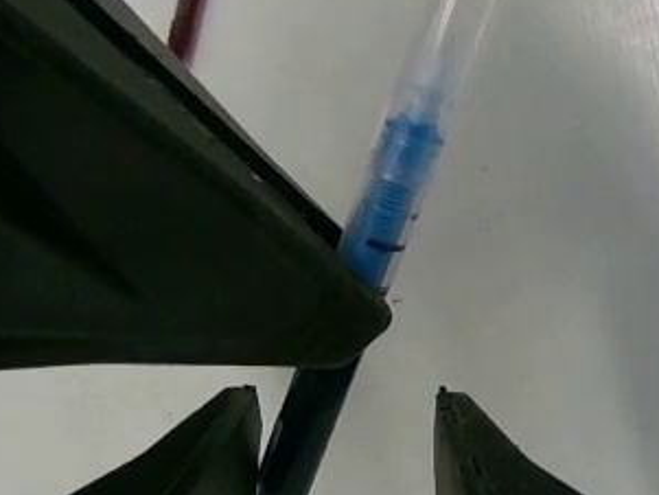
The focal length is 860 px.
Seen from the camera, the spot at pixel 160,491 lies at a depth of 9.7 cm.
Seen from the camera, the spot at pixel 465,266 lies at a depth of 32.7 cm.
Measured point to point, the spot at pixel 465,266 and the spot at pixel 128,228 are 22.5 cm apart.
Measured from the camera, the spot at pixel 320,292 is 12.2 cm away.
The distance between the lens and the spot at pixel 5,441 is 48.4 cm.
